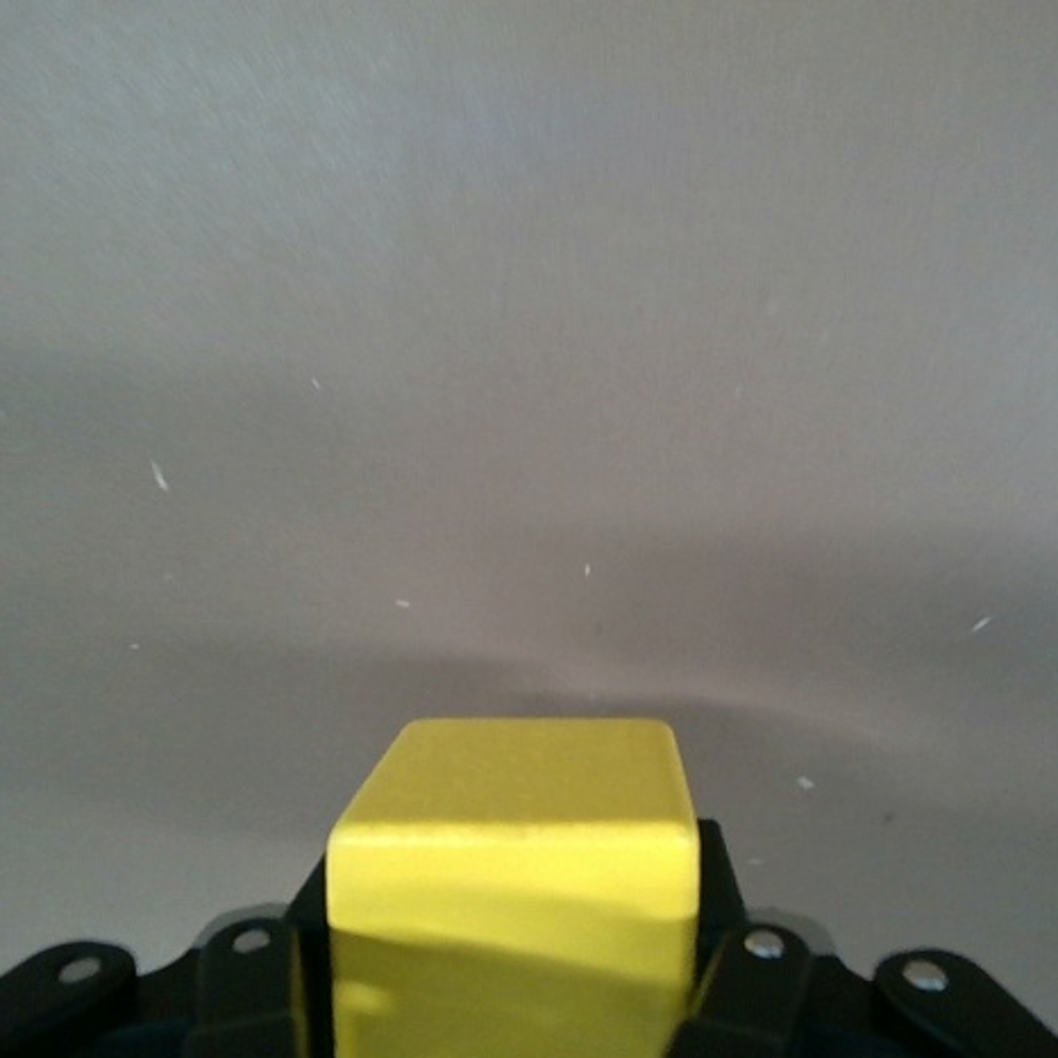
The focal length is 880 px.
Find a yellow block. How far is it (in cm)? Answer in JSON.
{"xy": [516, 879], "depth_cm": 12.1}
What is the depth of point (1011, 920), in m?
0.22
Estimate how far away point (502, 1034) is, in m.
0.12
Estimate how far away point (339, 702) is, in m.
0.21
